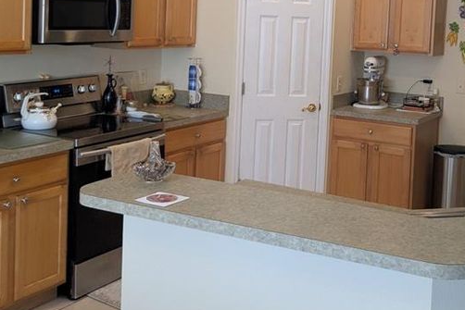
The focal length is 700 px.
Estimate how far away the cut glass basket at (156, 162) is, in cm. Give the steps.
Opposite edges: (150, 143), (173, 173)
Real size: about 13.1 cm
Size in pixels = sqrt((173 - 150)^2 + (173 - 143)^2) = 38 px
Depth = focal length * real size / size in pixels = 700 * 13.1 / 38 = 241.3 cm
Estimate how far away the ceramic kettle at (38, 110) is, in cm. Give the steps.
Opposite edges: (21, 105), (61, 105)
Real size: about 23.2 cm
Size in pixels = 61 - 21 = 40 px
Depth = focal length * real size / size in pixels = 700 * 23.2 / 40 = 406.0 cm
